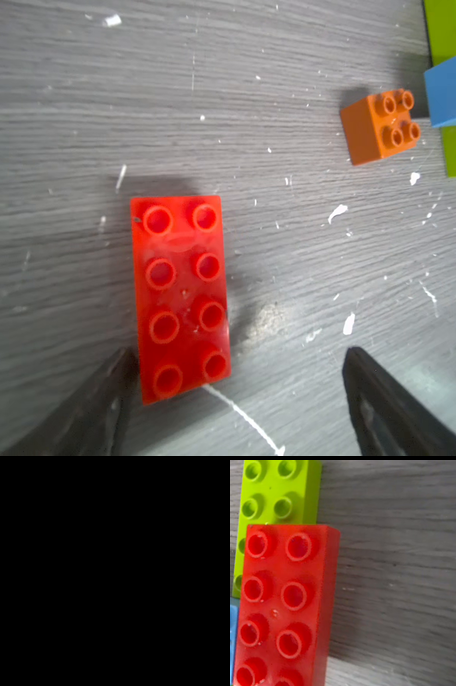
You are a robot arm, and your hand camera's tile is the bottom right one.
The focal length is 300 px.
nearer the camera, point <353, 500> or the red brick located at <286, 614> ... the red brick located at <286, 614>
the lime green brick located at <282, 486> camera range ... 5.2 inches
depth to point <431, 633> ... 5.5 inches
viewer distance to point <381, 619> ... 5.7 inches
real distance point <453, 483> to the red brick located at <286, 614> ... 3.0 inches
